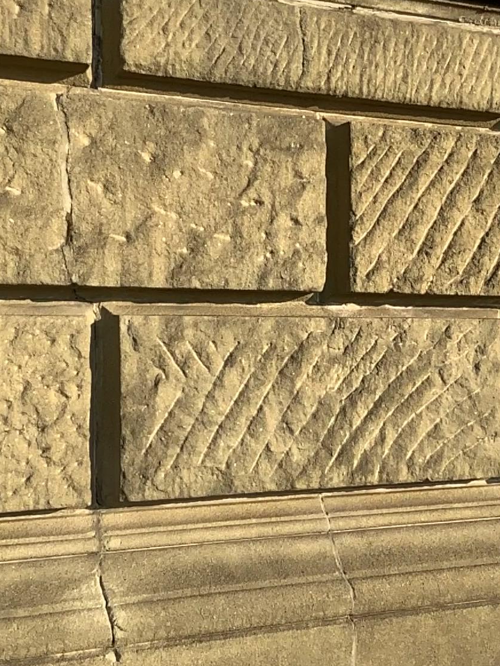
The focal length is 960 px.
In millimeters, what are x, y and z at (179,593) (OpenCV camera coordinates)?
(-163, 606, 2240)

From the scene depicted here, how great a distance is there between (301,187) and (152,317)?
50 cm

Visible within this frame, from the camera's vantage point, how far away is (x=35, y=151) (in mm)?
2167

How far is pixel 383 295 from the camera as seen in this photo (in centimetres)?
253

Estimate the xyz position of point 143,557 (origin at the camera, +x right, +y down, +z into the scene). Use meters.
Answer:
(-0.25, 0.53, 2.27)

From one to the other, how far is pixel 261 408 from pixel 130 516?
1.33 feet

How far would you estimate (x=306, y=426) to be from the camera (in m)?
2.40

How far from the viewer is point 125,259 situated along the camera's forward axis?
7.34 feet

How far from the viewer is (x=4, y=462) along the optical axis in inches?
84.7

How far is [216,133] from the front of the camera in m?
2.31

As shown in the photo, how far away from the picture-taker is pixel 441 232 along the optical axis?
2541mm

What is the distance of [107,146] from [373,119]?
705 mm

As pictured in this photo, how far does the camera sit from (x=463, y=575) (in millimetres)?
2488

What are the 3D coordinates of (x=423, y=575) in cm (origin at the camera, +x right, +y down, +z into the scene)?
(45, 63, 245)

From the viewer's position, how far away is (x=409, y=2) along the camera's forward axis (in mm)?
2533
